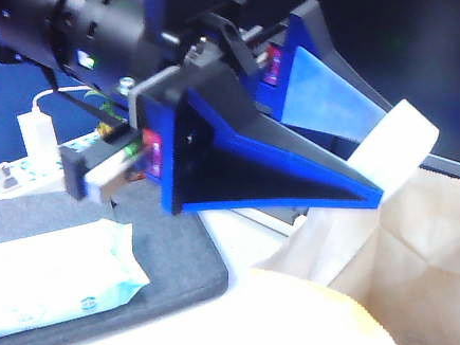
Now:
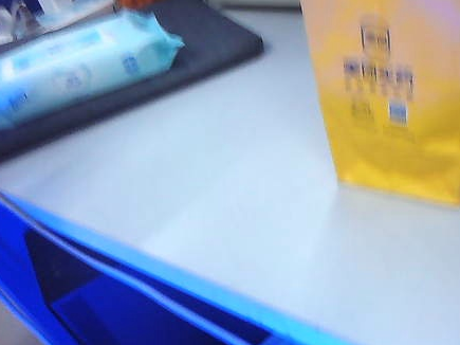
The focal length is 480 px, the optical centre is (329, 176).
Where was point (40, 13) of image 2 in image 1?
[24, 157]
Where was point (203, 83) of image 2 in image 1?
[158, 319]
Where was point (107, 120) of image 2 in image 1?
out of view
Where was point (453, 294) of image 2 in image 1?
out of view
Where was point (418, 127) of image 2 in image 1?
out of view
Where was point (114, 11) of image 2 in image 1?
hidden
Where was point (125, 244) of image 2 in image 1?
out of view
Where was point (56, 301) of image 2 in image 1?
out of view
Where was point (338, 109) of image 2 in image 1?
out of view
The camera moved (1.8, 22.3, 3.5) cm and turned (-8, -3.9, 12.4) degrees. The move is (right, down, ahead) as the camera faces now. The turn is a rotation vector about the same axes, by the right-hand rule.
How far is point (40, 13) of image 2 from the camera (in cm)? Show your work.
In image 1: (24, 157)
Lens distortion: small
With the camera's turn undone = (24, 157) rotated by (8, 3.9, -12.4) degrees = (62, 152)
Parallax in y = 152 - 13 = 139 px
Pixels from centre = 152 - 176 = -24 px
Depth = (focal length * move down - pixels from centre * move ahead) / parallax = (480 * 22.3 - (-24) * 3.5) / 139 = (10704 - (-84)) / 139 = 10788 / 139 = 77.6 cm
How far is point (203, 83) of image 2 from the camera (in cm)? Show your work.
In image 1: (158, 319)
Lens distortion: small
With the camera's turn undone = (158, 319) rotated by (8, 3.9, -12.4) degrees = (225, 275)
Parallax in y = 275 - 83 = 192 px
Pixels from centre = 275 - 176 = 99 px
Depth = (focal length * move down - pixels from centre * move ahead) / parallax = (480 * 22.3 - 99 * 3.5) / 192 = (10704 - 346.5) / 192 = 10357.5 / 192 = 53.9 cm
